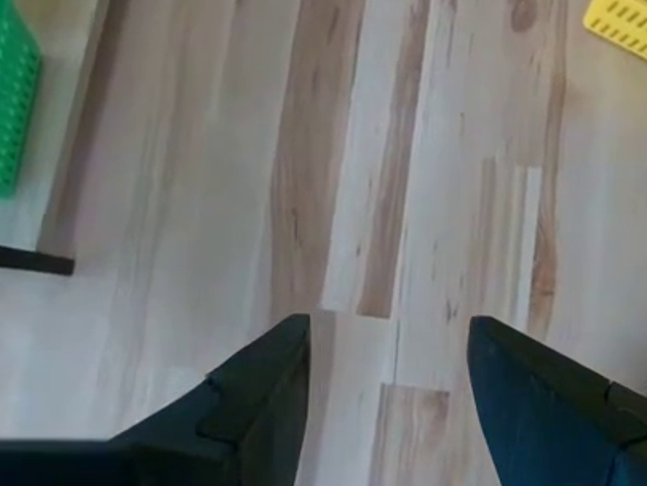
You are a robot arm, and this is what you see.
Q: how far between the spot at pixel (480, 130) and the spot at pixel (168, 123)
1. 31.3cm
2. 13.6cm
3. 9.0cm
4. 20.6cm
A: 4. 20.6cm
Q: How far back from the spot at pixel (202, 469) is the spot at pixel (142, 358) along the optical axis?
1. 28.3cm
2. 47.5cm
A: 1. 28.3cm
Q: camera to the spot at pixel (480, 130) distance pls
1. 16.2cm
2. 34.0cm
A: 2. 34.0cm
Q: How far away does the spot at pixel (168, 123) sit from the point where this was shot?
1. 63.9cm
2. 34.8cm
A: 2. 34.8cm
